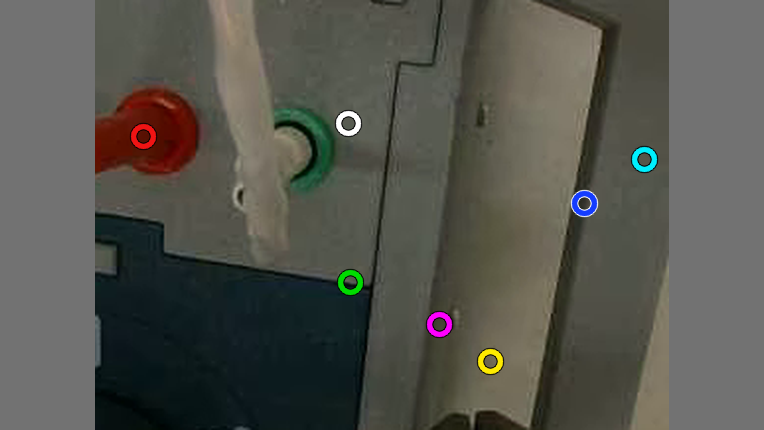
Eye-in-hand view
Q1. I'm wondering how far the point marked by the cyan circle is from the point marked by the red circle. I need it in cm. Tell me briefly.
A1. It's about 7.7 cm.

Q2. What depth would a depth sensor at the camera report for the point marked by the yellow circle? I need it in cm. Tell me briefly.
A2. Somewhere near 16.6 cm.

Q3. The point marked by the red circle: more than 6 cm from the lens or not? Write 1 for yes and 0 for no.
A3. 1

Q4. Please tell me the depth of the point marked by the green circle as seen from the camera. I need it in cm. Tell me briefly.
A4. Close to 14.3 cm.

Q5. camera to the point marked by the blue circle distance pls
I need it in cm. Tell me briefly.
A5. Around 13.5 cm.

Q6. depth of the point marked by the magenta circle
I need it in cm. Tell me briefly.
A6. Approximately 14.7 cm.

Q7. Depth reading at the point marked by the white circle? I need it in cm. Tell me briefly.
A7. Depth: 13.8 cm.

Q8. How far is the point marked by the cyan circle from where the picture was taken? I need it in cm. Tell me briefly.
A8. 13.1 cm, roughly.

